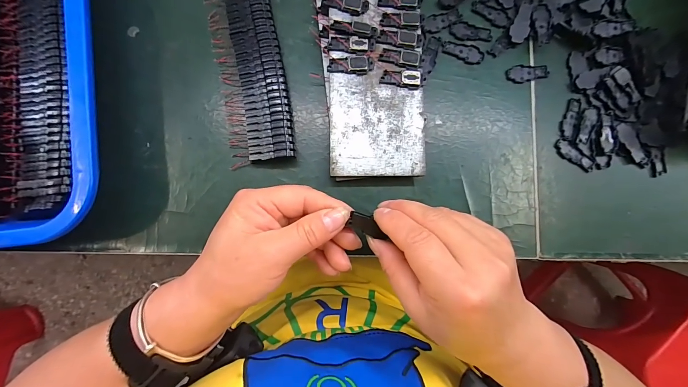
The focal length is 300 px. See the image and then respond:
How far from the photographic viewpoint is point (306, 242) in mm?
186

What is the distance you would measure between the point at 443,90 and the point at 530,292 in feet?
3.057

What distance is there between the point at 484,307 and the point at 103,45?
1.173 ft

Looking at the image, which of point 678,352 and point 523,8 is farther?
point 678,352

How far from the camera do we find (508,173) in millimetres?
267

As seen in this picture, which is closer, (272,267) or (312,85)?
(272,267)

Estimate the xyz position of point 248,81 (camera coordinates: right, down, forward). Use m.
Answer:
(-0.081, -0.096, 0.253)

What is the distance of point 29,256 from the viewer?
99.6 cm

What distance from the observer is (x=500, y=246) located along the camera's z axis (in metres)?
0.174

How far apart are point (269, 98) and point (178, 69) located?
89 millimetres

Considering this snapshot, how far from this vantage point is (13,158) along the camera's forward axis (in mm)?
228

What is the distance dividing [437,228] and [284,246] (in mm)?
93

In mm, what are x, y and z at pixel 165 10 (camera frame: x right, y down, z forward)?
(-160, -163, 266)

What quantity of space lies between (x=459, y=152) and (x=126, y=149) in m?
0.288

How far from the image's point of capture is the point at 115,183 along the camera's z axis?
24.7 cm

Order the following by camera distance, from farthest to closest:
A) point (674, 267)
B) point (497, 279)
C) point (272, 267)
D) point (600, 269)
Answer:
point (674, 267) > point (600, 269) > point (272, 267) > point (497, 279)

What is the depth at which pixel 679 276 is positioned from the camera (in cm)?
59.6

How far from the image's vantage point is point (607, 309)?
1.040 m

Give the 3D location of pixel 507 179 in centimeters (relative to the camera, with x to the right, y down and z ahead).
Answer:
(14.6, -1.2, 26.6)

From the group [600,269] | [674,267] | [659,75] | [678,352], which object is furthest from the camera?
[674,267]

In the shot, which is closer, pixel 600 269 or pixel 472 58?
pixel 472 58

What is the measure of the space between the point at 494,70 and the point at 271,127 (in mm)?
211

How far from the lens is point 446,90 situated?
0.896 feet
